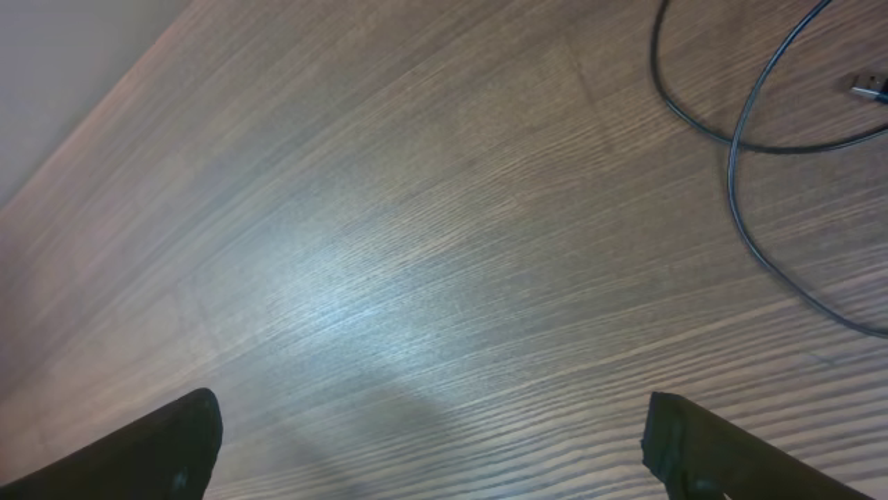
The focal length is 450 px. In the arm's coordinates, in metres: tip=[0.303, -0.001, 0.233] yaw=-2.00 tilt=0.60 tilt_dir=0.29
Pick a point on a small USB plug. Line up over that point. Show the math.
Small USB plug: at (870, 84)
Where the gripper would land: (584, 302)
Gap right in the image ≈ 0.157 m
Gap up in the image ≈ 0.131 m
Image right, in the arm's axes = (cos(yaw), sin(yaw)) = (cos(-2.00), sin(-2.00)) = (-0.416, -0.909)
Image up, in the arm's axes = (-sin(yaw), cos(yaw)) = (0.909, -0.416)
Move = gap right * image right + gap up * image up = 0.157 * (-0.416, -0.909) + 0.131 * (0.909, -0.416) = (0.054, -0.197) m
Target = tip + move = (0.303, -0.001) + (0.054, -0.197) = (0.357, -0.198) m
Length of the move = sqrt(0.054^2 + (-0.197)^2) = 0.204 m
Lined up to begin with (within 0.02 m)? 0.204 >= 0.02, so no
